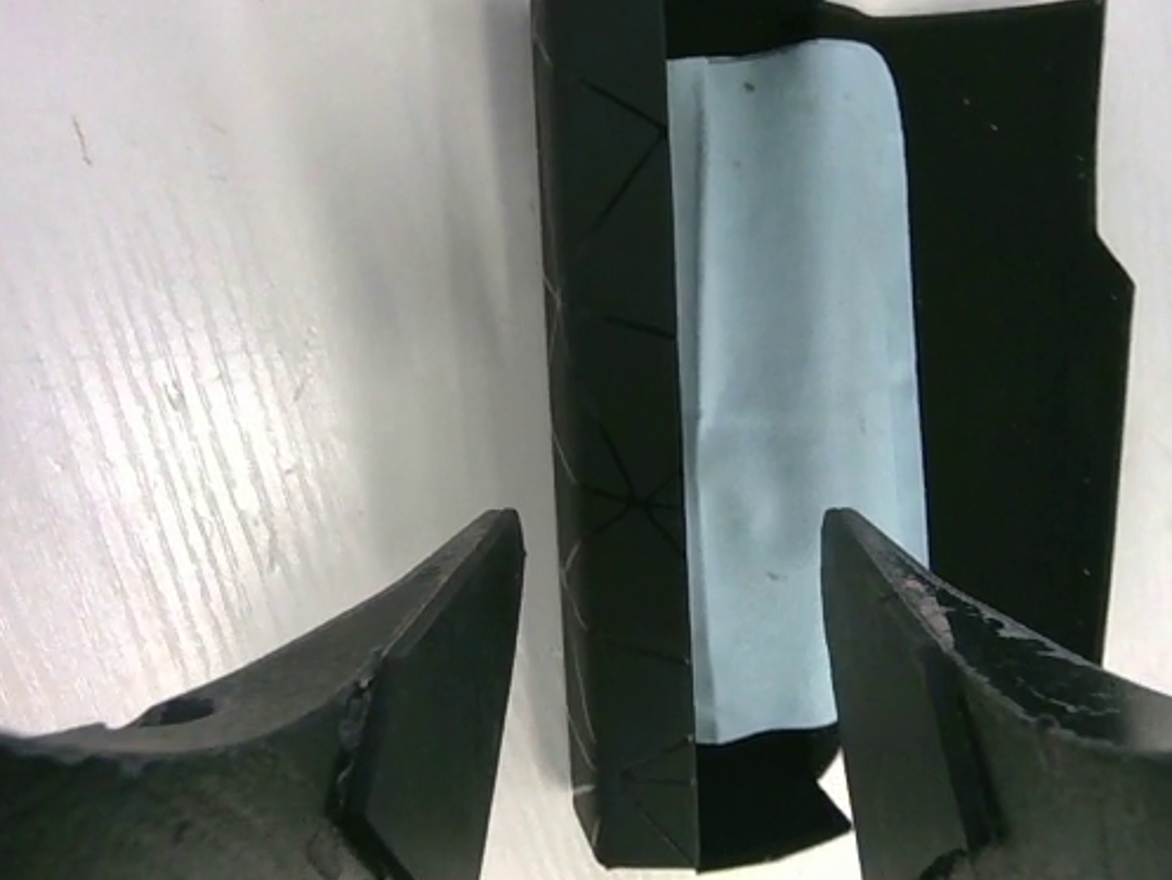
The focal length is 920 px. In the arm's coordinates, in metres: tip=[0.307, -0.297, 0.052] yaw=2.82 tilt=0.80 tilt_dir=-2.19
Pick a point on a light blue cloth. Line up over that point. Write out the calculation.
Light blue cloth: pixel (791, 182)
Going straight down, the gripper lands at: (651, 516)
Offset right in the image ≈ 0.034 m
Offset up in the image ≈ 0.059 m
Image right, in the arm's axes = (cos(yaw), sin(yaw)) = (cos(2.82), sin(2.82)) = (-0.949, 0.316)
Image up, in the arm's axes = (-sin(yaw), cos(yaw)) = (-0.316, -0.949)
Move = offset right × image right + offset up × image up = 0.034 × (-0.949, 0.316) + 0.059 × (-0.316, -0.949) = (-0.051, -0.045) m
New position = tip + move = (0.307, -0.297) + (-0.051, -0.045) = (0.256, -0.342) m
Length of the move = √((-0.051)² + (-0.045)²) = 0.068 m
Already lined up (within 0.02 m)? 0.068 ≥ 0.02, so no
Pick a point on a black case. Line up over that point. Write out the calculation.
Black case: pixel (1022, 293)
Going straight down, the gripper lands at: (651, 516)
Offset right in the image ≈ 0.087 m
Offset up in the image ≈ 0.037 m
Image right, in the arm's axes = (cos(yaw), sin(yaw)) = (cos(2.82), sin(2.82)) = (-0.949, 0.316)
Image up, in the arm's axes = (-sin(yaw), cos(yaw)) = (-0.316, -0.949)
Move = offset right × image right + offset up × image up = 0.087 × (-0.949, 0.316) + 0.037 × (-0.316, -0.949) = (-0.094, -0.008) m
New position = tip + move = (0.307, -0.297) + (-0.094, -0.008) = (0.213, -0.305) m
Length of the move = √((-0.094)² + (-0.008)²) = 0.094 m
Already lined up (within 0.02 m)? 0.094 ≥ 0.02, so no
